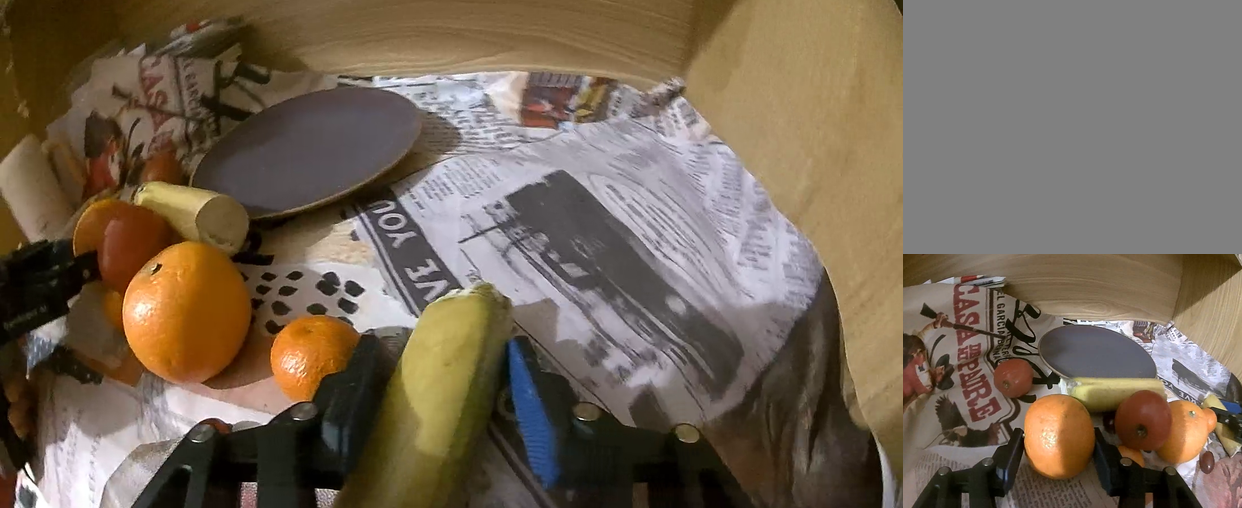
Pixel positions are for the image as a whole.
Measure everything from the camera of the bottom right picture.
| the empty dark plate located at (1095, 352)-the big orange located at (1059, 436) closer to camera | the big orange |
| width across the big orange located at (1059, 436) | 0.045 m |
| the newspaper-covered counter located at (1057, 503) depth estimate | 0.097 m |
